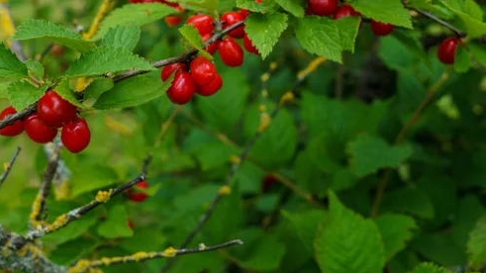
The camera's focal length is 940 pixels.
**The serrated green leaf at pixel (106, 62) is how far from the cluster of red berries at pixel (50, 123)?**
The vector from the cluster of red berries at pixel (50, 123) to the serrated green leaf at pixel (106, 62) has a length of 2.7 cm.

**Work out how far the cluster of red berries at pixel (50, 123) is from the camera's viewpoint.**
The cluster of red berries at pixel (50, 123) is at a depth of 29.7 cm.

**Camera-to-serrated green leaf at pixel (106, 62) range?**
Relative to the camera, the serrated green leaf at pixel (106, 62) sits at a depth of 29.0 cm.

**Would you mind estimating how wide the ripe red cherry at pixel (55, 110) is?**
The physical width of the ripe red cherry at pixel (55, 110) comes out to 1.3 cm.

